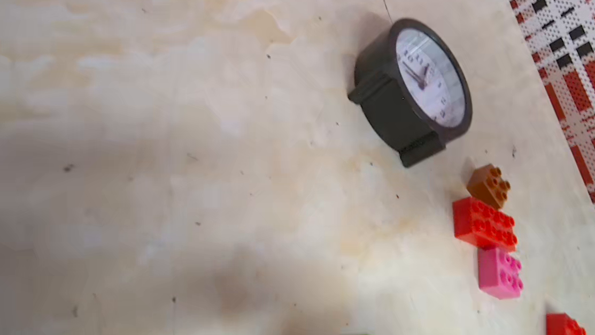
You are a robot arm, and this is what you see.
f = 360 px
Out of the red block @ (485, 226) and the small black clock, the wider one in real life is the small black clock.
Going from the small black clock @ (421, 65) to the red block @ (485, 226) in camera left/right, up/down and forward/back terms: 5.3 cm to the right, 12.9 cm down and 0.7 cm back.
